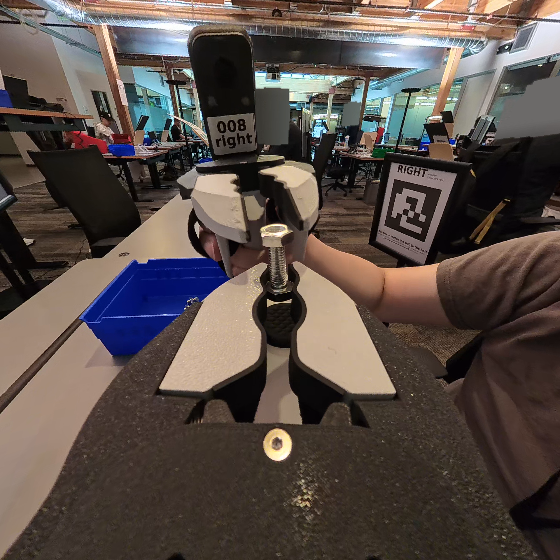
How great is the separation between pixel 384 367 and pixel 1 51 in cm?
809.4

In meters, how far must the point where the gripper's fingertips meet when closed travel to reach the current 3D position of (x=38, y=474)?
0.410

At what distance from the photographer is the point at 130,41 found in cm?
457.3

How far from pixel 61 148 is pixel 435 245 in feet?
11.250

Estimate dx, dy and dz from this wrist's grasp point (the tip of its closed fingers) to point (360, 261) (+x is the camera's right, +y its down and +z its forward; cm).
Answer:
(12.1, -1.9, 20.5)

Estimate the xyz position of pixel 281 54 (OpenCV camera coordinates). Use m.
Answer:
(0.033, -4.590, 4.780)

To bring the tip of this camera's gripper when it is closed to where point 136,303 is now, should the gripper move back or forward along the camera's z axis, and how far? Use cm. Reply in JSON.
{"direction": "forward", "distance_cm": 40.2}

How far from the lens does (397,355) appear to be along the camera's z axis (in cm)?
7.5

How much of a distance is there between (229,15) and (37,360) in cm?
597.5

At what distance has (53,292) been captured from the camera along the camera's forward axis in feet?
1.997

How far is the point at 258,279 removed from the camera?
110mm

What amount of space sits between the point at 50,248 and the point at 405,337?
3.360 m

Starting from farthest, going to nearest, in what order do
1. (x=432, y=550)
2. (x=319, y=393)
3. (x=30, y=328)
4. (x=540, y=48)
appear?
(x=540, y=48) → (x=30, y=328) → (x=319, y=393) → (x=432, y=550)

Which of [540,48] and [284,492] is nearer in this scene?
[284,492]

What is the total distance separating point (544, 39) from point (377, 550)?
774.0cm

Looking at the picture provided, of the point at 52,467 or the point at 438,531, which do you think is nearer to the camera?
the point at 438,531

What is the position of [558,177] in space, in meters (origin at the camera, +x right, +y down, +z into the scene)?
(1.440, -0.530, 1.214)

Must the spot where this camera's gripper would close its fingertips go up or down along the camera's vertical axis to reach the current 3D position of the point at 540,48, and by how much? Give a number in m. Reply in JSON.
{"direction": "up", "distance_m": 4.247}

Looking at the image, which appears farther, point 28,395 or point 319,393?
point 28,395

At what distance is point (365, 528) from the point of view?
3.9 centimetres

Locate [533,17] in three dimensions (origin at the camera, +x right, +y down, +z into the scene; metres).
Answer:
(4.516, -4.682, 4.193)

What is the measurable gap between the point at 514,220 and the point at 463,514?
183.5 centimetres

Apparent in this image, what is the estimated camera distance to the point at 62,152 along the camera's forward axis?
112.1cm

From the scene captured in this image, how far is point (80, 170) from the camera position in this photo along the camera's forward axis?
1.200 meters

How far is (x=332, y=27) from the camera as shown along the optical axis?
13.999 ft

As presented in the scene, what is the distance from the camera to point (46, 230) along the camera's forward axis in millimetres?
2838

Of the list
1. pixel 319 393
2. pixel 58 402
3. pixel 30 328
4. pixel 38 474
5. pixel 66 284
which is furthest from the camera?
pixel 66 284
